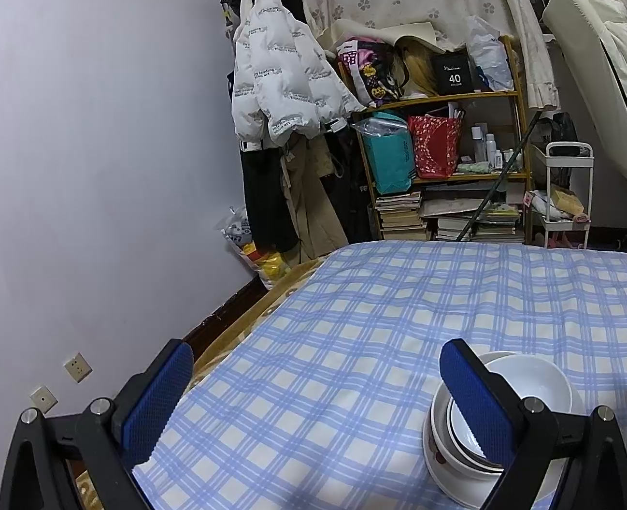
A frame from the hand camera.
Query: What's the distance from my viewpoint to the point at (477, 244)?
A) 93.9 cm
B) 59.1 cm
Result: B) 59.1 cm
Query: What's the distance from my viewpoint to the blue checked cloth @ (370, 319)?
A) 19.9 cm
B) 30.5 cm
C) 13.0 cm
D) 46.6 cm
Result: D) 46.6 cm
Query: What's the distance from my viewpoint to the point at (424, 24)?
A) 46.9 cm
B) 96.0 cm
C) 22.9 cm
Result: B) 96.0 cm
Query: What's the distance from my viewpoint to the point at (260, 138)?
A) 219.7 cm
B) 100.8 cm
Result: B) 100.8 cm
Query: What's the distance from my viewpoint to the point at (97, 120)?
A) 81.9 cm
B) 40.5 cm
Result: A) 81.9 cm
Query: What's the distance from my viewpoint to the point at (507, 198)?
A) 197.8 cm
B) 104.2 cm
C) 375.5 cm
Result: B) 104.2 cm
